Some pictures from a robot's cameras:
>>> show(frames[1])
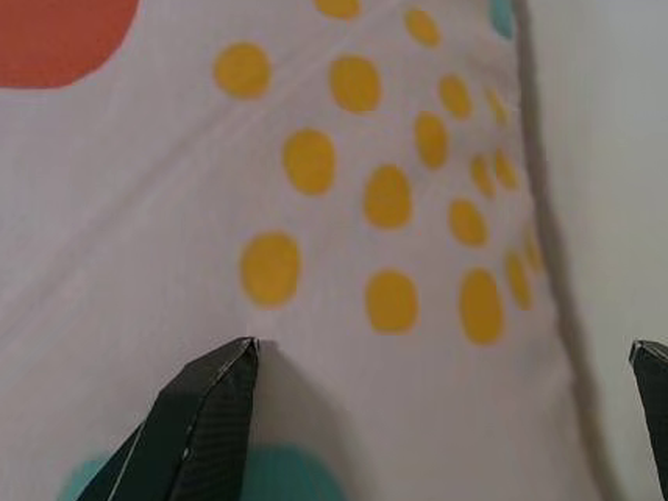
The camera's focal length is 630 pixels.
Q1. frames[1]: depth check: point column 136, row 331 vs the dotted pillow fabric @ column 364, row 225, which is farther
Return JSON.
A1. {"estimate": "dotted pillow fabric @ column 364, row 225"}

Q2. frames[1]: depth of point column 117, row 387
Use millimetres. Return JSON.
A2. {"estimate_mm": 104}

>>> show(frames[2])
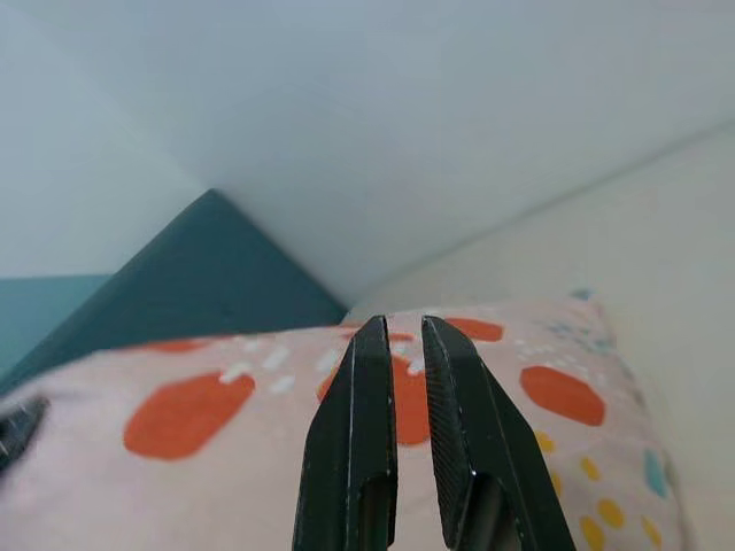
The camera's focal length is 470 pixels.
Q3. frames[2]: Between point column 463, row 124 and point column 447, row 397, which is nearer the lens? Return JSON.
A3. {"estimate": "point column 447, row 397"}

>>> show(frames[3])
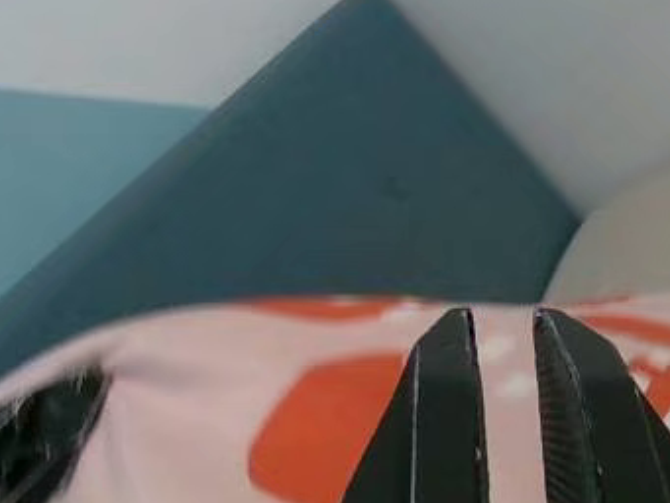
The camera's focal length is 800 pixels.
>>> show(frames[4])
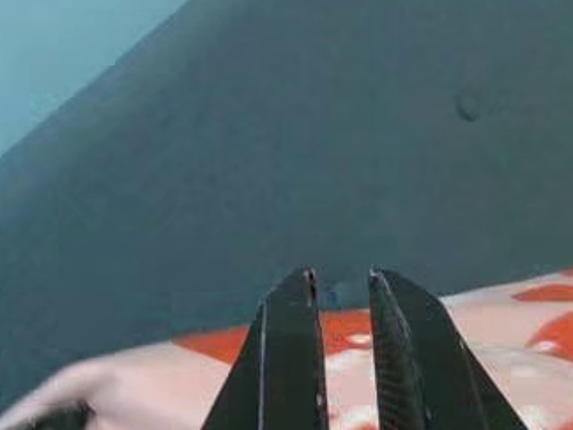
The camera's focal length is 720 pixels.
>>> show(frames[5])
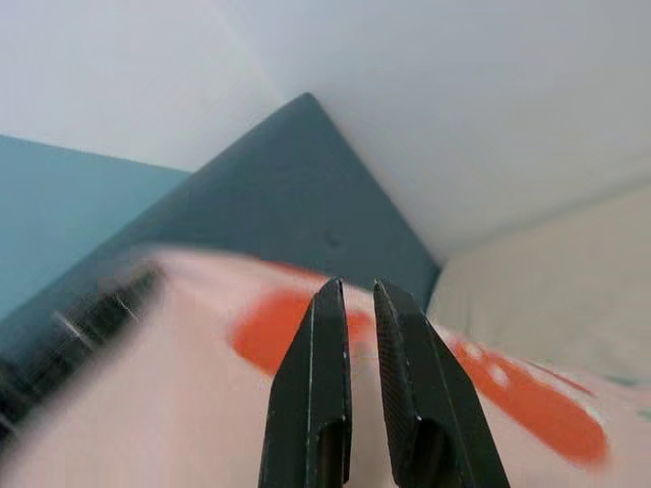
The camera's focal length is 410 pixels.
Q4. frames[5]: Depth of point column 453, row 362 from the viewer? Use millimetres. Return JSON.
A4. {"estimate_mm": 80}

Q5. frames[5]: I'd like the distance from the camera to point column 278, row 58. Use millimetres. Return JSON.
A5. {"estimate_mm": 819}

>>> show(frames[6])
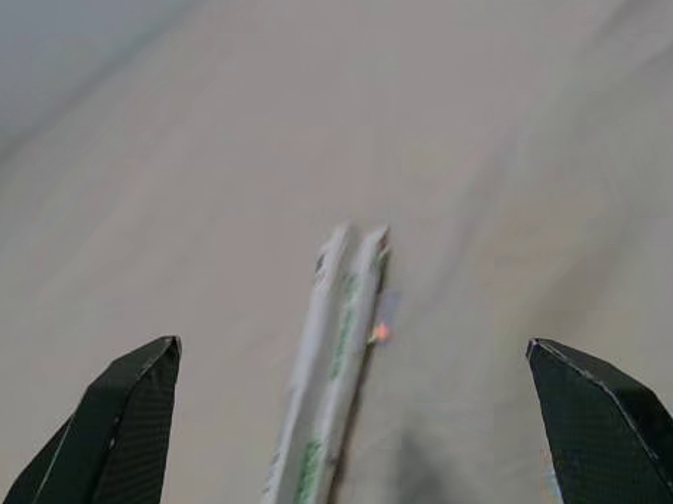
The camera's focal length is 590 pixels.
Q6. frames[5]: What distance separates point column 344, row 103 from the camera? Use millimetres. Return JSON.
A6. {"estimate_mm": 823}

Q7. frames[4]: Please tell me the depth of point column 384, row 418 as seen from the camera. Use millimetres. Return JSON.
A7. {"estimate_mm": 91}

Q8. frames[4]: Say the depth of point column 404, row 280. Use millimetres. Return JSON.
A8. {"estimate_mm": 102}

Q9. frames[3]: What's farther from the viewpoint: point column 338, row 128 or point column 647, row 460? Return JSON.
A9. {"estimate": "point column 338, row 128"}

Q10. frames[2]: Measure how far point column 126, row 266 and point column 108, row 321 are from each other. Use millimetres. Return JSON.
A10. {"estimate_mm": 129}

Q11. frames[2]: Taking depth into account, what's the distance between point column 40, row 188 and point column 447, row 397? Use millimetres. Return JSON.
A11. {"estimate_mm": 1045}

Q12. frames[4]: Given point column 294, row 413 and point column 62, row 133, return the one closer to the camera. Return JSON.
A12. {"estimate": "point column 294, row 413"}

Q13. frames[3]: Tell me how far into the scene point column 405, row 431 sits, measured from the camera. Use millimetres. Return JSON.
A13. {"estimate_mm": 81}

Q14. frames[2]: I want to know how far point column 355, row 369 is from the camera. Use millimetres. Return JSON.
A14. {"estimate_mm": 86}

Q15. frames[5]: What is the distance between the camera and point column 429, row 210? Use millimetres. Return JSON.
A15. {"estimate_mm": 883}

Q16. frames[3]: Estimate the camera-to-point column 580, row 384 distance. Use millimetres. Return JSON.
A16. {"estimate_mm": 84}

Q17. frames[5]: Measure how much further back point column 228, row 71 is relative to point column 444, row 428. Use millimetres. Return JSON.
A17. {"estimate_mm": 703}

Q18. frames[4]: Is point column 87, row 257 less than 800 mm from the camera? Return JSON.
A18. {"estimate": true}

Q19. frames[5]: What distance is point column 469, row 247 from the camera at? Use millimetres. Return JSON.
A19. {"estimate_mm": 893}

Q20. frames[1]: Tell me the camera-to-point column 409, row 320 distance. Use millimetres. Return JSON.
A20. {"estimate_mm": 127}

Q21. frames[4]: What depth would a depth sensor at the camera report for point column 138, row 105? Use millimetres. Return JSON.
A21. {"estimate_mm": 505}

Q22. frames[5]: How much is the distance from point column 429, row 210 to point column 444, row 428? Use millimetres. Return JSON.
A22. {"estimate_mm": 847}

